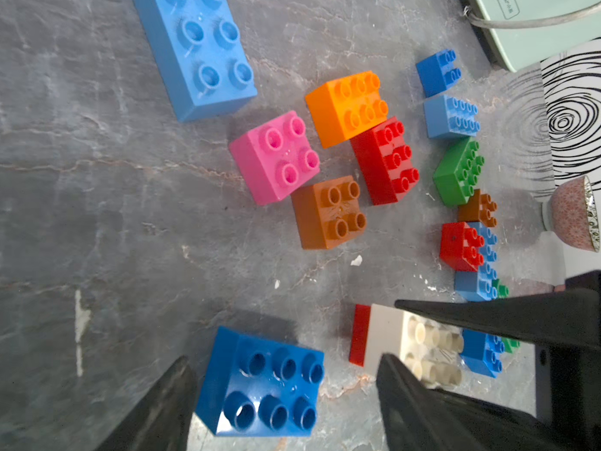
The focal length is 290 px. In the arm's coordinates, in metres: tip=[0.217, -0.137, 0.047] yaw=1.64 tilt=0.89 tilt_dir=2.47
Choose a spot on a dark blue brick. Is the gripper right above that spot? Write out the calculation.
Dark blue brick: at (263, 382)
Where the gripper would land: (252, 349)
Offset right in the image ≈ 0.006 m
Offset up in the image ≈ -0.013 m
Image right, in the arm's axes = (cos(yaw), sin(yaw)) = (cos(1.64), sin(1.64)) = (-0.069, 0.998)
Image up, in the arm's axes = (-sin(yaw), cos(yaw)) = (-0.998, -0.069)
Move = offset right × image right + offset up × image up = 0.006 × (-0.069, 0.998) + (-0.013) × (-0.998, -0.069) = (0.013, 0.007) m
Goal = tip + move = (0.217, -0.137) + (0.013, 0.007) = (0.230, -0.130) m
Distance to move = √(0.013² + 0.007²) = 0.015 m
Lined up (within 0.02 m)? 0.015 < 0.02, so yes
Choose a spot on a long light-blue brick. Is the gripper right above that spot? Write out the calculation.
Long light-blue brick: at (187, 24)
Where the gripper would land: (252, 349)
Offset right in the image ≈ -0.029 m
Offset up in the image ≈ 0.112 m
Image right, in the arm's axes = (cos(yaw), sin(yaw)) = (cos(1.64), sin(1.64)) = (-0.069, 0.998)
Image up, in the arm's axes = (-sin(yaw), cos(yaw)) = (-0.998, -0.069)
Move = offset right × image right + offset up × image up = -0.029 × (-0.069, 0.998) + 0.112 × (-0.998, -0.069) = (-0.110, -0.037) m
Goal = tip + move = (0.217, -0.137) + (-0.110, -0.037) = (0.107, -0.174) m
Distance to move = √((-0.110)² + (-0.037)²) = 0.116 m
Lined up (within 0.02 m)? 0.116 ≥ 0.02, so no
